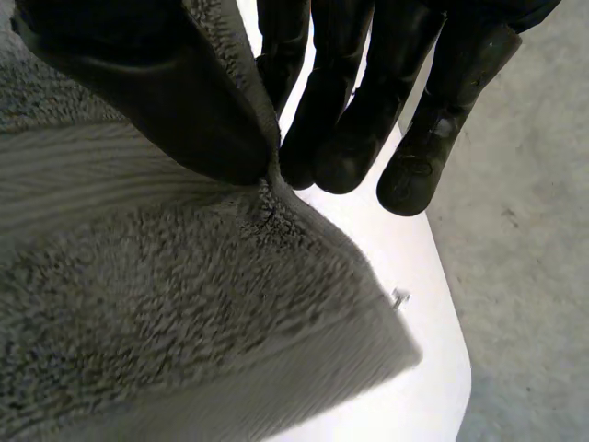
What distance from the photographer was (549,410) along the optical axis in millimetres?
508

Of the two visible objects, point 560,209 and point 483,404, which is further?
point 483,404

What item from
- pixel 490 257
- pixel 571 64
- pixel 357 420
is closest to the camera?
pixel 357 420

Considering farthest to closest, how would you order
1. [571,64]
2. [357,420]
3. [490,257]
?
[490,257] → [571,64] → [357,420]

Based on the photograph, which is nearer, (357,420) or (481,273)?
(357,420)

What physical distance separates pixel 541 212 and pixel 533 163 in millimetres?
64

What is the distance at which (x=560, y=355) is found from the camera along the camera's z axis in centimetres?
48.6

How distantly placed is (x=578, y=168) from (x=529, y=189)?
5.4cm

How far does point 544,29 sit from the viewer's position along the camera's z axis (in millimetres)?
421

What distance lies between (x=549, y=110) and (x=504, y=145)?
6.1cm

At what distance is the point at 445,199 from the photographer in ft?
1.735

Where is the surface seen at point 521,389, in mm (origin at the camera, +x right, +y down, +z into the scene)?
(337, 252, 525)

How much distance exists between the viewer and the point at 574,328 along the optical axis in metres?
0.470

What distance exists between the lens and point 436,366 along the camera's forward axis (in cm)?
44.9

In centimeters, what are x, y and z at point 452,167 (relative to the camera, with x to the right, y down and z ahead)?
(22.9, -7.2, 51.4)

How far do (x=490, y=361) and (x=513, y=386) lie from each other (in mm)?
44

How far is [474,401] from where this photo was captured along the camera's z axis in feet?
1.869

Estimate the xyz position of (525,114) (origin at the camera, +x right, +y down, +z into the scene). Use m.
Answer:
(0.293, -0.129, 0.450)

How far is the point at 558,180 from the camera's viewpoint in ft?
1.462

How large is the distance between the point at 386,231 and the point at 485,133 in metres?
0.200

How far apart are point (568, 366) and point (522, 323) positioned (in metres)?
0.073

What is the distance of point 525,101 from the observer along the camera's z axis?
0.447m
